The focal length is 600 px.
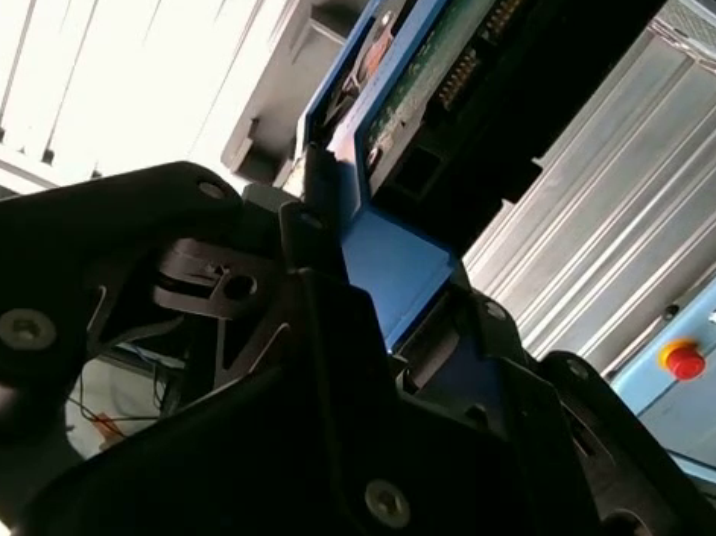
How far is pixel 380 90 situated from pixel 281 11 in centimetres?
30.1

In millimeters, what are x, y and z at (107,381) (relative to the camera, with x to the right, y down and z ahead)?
(-618, 281, 1456)

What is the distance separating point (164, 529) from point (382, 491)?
24 mm

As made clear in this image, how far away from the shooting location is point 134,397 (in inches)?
58.43

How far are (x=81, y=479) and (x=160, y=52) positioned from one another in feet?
1.396

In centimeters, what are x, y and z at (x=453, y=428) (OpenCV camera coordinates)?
(1.4, 2.3, 8.7)

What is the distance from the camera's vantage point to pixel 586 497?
84 millimetres

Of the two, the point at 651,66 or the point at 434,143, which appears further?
the point at 651,66

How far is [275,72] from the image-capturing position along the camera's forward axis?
16.99 inches

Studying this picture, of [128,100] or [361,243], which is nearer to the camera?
[361,243]

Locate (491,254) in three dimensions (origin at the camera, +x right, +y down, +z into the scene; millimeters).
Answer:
(117, -12, 536)

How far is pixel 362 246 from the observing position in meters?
0.128

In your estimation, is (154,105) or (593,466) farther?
(154,105)

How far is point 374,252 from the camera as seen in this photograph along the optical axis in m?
0.128

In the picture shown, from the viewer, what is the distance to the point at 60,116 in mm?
449

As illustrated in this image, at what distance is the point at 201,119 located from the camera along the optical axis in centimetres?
45.6

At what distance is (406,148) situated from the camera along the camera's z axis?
122mm

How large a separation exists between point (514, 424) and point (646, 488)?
28mm

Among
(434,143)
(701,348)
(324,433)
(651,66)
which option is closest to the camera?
(324,433)

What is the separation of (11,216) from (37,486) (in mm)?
38

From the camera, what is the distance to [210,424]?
0.071m

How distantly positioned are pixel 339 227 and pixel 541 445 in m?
0.062

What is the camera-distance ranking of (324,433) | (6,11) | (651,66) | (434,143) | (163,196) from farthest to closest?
(651,66) → (6,11) → (434,143) → (163,196) → (324,433)
